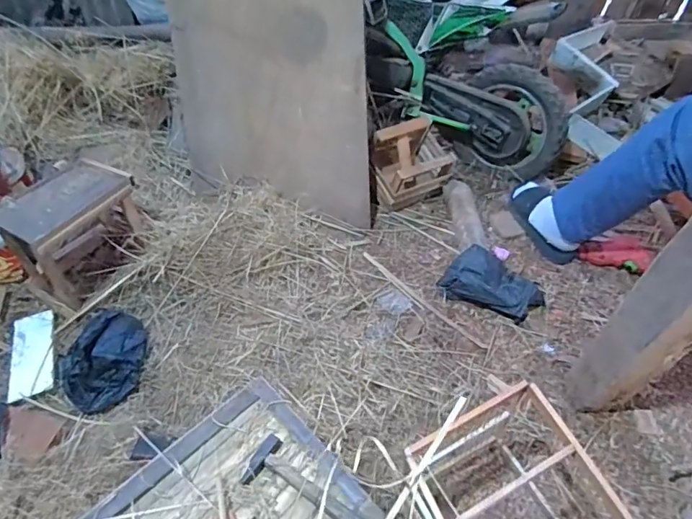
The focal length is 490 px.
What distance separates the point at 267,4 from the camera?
4.043ft

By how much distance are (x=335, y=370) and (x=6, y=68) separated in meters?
1.344

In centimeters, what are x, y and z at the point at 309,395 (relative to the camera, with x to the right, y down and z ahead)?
(-7.7, 28.7, 102.6)

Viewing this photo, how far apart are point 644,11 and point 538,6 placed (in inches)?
42.05

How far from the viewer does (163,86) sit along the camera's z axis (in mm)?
1696

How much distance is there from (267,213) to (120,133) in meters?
0.641

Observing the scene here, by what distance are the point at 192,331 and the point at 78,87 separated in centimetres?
96.7

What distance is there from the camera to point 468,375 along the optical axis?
1089mm

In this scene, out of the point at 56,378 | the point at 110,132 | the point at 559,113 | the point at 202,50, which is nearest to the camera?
the point at 56,378

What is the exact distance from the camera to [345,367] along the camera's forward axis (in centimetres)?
111.3

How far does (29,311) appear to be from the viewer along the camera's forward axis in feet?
4.018

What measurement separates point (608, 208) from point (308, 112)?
79.0 centimetres

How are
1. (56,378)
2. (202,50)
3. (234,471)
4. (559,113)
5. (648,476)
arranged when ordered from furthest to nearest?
(559,113), (202,50), (56,378), (648,476), (234,471)

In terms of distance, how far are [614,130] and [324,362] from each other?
1382 millimetres

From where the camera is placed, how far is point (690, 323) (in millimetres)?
716

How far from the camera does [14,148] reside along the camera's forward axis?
1446mm

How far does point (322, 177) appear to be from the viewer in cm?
137.5

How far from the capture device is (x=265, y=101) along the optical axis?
1.312 metres

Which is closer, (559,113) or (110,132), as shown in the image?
(559,113)

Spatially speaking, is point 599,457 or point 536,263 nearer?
point 599,457

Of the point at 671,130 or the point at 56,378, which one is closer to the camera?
the point at 671,130

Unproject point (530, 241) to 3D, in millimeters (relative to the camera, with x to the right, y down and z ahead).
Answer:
(526, -52, 1384)

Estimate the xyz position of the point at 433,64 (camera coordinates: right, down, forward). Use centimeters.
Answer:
(27.8, -61.9, 154.5)
